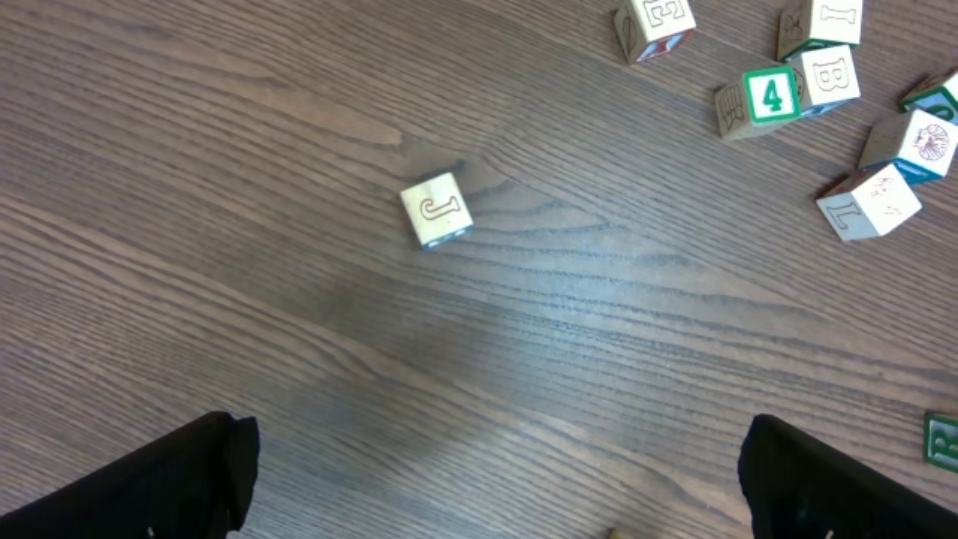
Prompt: Could you estimate how far the pale wooden cube @ (434, 202) is from the camera, in mm?
Response: 256 mm

Prompt: Determine the physical width of the pale wooden cube @ (434, 202). In mm, please.
Response: 29 mm

